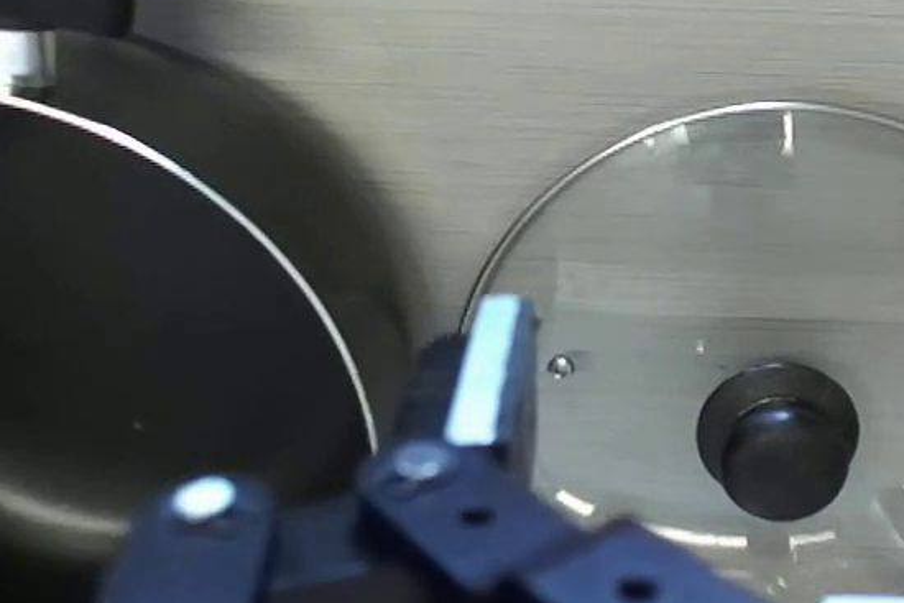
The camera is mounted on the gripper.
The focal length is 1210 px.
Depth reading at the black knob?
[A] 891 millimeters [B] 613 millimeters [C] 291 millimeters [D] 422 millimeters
D
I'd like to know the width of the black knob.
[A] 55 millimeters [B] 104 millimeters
A
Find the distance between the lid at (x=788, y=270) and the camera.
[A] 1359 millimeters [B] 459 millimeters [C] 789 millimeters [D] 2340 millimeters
B
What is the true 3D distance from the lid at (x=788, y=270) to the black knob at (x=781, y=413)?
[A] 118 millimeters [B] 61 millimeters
B
